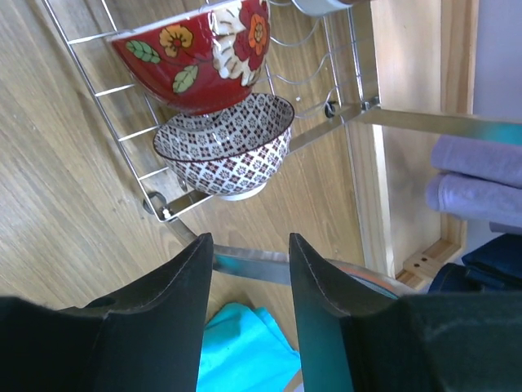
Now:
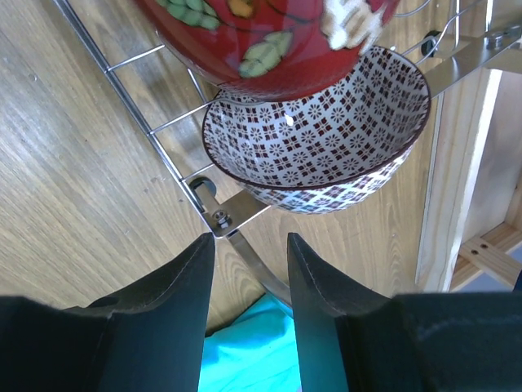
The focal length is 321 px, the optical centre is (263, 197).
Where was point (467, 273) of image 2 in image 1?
[413, 285]
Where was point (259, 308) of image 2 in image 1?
[219, 318]
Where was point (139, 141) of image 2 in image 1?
[107, 171]
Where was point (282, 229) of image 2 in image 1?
[231, 243]
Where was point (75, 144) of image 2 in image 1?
[60, 174]
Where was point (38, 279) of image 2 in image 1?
[25, 286]
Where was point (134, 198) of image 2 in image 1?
[105, 216]
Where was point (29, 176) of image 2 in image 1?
[24, 198]
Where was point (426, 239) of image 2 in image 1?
[367, 254]
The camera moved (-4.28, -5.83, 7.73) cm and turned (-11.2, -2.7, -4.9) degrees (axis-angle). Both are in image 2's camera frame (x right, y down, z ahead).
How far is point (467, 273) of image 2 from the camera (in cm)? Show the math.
Same point in image 1: (413, 285)
Lens distortion: small
With the camera's turn undone = (413, 285) rotated by (11.2, 2.7, 4.9) degrees = (420, 234)
Shift in x = 420 - 467 = -47 px
Pixels from centre = 420 - 263 = 157 px
Depth = (focal length × move right - pixels from centre × move ahead) / shift = (321 × (-4.28) - 157 × 7.73) / (-47) = (-1373.88 - 1213.61) / (-47) = -2587.49 / (-47) = 55.1 cm
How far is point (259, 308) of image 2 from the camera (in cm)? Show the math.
Same point in image 1: (219, 318)
Lens distortion: small
With the camera's turn undone = (219, 318) rotated by (11.2, 2.7, 4.9) degrees = (229, 247)
Shift in y = 247 - 308 = -61 px
Pixels from centre = 247 - 197 = 50 px
Depth = (focal length × move down - pixels from centre × move ahead) / shift = (321 × (-5.83) - 50 × 7.73) / (-61) = (-1871.43 - 386.5) / (-61) = -2257.93 / (-61) = 37.0 cm
